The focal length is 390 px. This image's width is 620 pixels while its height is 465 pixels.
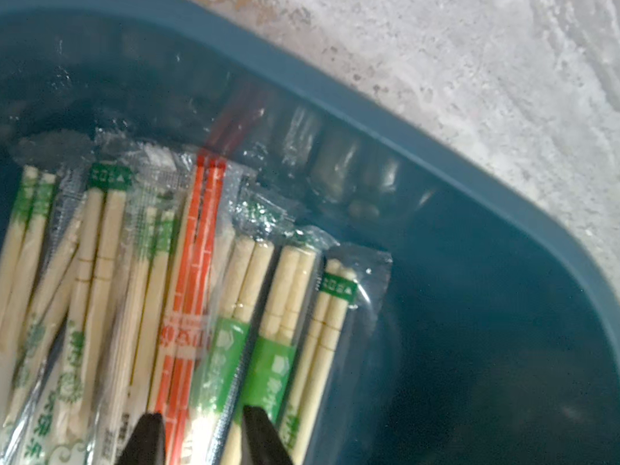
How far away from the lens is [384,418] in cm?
14.1

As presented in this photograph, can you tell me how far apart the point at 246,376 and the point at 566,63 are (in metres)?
0.165

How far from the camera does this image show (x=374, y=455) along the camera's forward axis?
0.139 m

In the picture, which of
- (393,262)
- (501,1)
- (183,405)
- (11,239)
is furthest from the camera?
(501,1)

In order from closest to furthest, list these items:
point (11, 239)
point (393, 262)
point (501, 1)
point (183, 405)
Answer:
point (11, 239) → point (183, 405) → point (393, 262) → point (501, 1)

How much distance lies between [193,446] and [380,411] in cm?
6.1

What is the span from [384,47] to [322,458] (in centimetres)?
13.1

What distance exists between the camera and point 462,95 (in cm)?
16.0

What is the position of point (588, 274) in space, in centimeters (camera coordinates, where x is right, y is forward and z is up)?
(5.4, 9.9, -0.7)

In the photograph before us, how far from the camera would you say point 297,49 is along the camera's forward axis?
13.1 centimetres

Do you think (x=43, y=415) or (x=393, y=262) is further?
(x=393, y=262)

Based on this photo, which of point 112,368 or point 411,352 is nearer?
point 112,368

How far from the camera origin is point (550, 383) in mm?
109

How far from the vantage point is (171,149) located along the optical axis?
10.7 cm

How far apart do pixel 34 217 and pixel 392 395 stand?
12.1 centimetres

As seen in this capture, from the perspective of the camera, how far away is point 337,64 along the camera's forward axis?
0.138 m

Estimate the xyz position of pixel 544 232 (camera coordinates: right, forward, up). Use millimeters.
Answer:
(46, 97, 1)

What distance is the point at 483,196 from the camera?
0.314 ft

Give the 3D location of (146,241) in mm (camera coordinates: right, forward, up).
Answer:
(-46, 102, -3)

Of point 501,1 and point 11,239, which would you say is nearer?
point 11,239

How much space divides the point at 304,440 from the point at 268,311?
0.125ft

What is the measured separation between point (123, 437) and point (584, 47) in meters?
0.211

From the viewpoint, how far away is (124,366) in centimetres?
9.9
